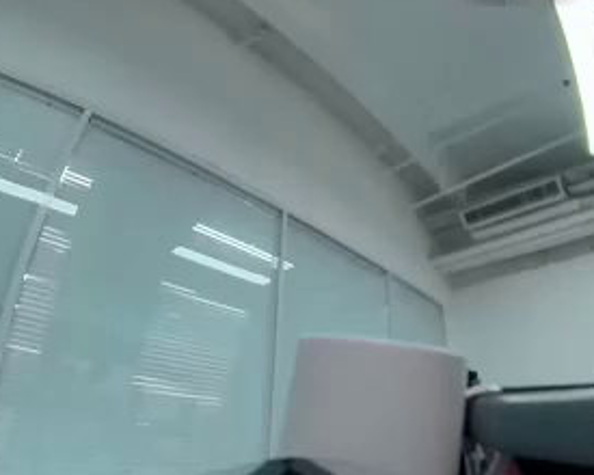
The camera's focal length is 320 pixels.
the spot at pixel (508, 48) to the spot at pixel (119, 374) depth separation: 1.02 meters
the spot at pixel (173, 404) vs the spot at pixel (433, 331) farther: The spot at pixel (433, 331)
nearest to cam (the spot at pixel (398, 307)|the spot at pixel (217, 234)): The spot at pixel (217, 234)
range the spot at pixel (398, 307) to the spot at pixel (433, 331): 0.64 meters
